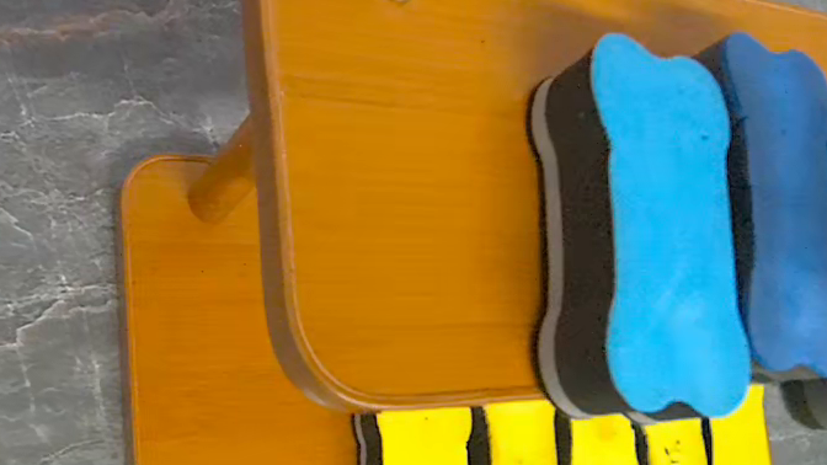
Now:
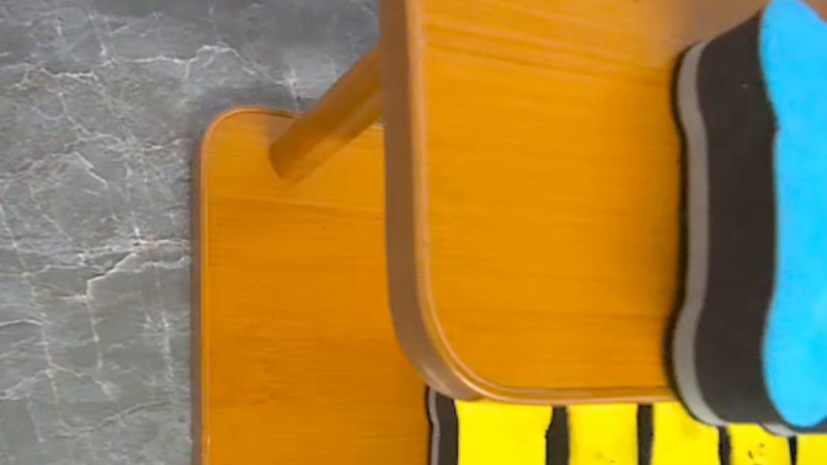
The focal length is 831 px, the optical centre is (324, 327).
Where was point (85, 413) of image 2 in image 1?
[20, 456]
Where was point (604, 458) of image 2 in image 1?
[525, 463]
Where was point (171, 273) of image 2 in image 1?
[99, 317]
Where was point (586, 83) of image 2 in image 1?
[438, 118]
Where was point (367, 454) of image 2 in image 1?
out of view
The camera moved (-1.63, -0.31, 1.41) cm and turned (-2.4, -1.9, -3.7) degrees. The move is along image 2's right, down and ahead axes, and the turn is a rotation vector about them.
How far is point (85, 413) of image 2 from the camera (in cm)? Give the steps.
Same point in image 1: (20, 456)
Lens distortion: small
With the camera's turn undone = (20, 456) rotated by (2.4, 1.9, 3.7) degrees = (46, 401)
Shift in x = 46 - 85 = -39 px
Pixels from centre = 46 - 324 = -278 px
Depth = (focal length * move right - pixels from centre * move ahead) / shift = (831 * (-1.63) - (-278) * 1.41) / (-39) = (-1354.53 - (-391.98)) / (-39) = -962.55 / (-39) = 24.7 cm
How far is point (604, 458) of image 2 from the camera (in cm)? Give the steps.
Same point in image 1: (525, 463)
Lens distortion: small, but non-square pixels can throw off triangulation
Depth ~ 28.4 cm
